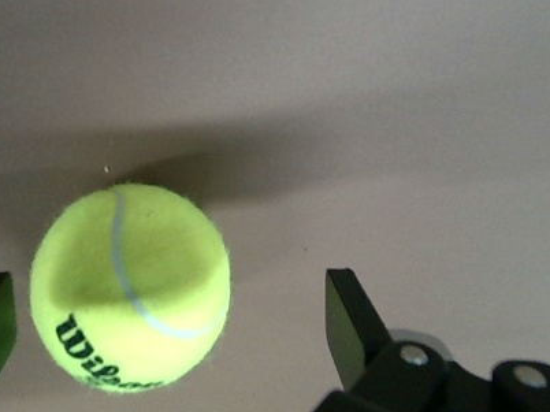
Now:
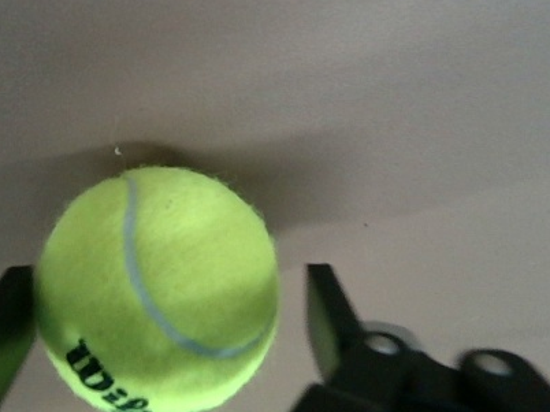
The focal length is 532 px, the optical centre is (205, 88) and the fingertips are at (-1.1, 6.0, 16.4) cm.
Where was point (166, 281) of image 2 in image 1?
[143, 273]
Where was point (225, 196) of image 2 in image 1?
[193, 211]
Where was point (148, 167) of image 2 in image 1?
[133, 184]
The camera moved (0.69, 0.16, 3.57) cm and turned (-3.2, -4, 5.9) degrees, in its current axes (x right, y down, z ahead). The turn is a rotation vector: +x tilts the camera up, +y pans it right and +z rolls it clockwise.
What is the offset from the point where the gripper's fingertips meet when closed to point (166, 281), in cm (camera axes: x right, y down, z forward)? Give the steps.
Same point in image 1: (143, 273)
Lens distortion: small
With the camera's turn undone = (143, 273) rotated by (3.2, 4, -5.9) degrees = (198, 243)
Shift in y = 243 − 281 = -38 px
Pixels from centre = 243 − 88 = 155 px
Depth = (focal length × move down − pixels from centre × move ahead) / shift = (532 × 0.16 − 155 × 3.57) / (-38) = (85.12 − 553.35) / (-38) = -468.23 / (-38) = 12.3 cm
Right of the camera = (x − centre x) × depth / focal length = (166 − 205) × 12.3 / 532 = -0.9 cm
Down from the camera = (y − centre y) × depth / focal length = (281 − 88) × 12.3 / 532 = 4.5 cm
Offset = (right, down, depth) − fingertips = (-0.9, 4.5, 12.3) − (-1.1, 6.0, 16.4) = (0.2, -1.5, -4.1) cm
Between the fingers? no
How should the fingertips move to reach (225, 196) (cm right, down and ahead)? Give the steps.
Same point in image 1: (193, 211)
Lens distortion: small
With the camera's turn undone = (193, 211) rotated by (3.2, 4, -5.9) degrees = (241, 179)
Shift in y = 179 − 196 = -17 px
Pixels from centre = 179 − 88 = 91 px
Depth = (focal length × move down − pixels from centre × move ahead) / shift = (532 × 0.16 − 91 × 3.57) / (-17) = (85.12 − 324.87) / (-17) = -239.75 / (-17) = 14.1 cm
Right of the camera = (x − centre x) × depth / focal length = (225 − 205) × 14.1 / 532 = 0.5 cm
Down from the camera = (y − centre y) × depth / focal length = (196 − 88) × 14.1 / 532 = 2.9 cm
Offset = (right, down, depth) − fingertips = (0.5, 2.9, 14.1) − (-1.1, 6.0, 16.4) = (1.6, -3.1, -2.3) cm
Between the fingers? no
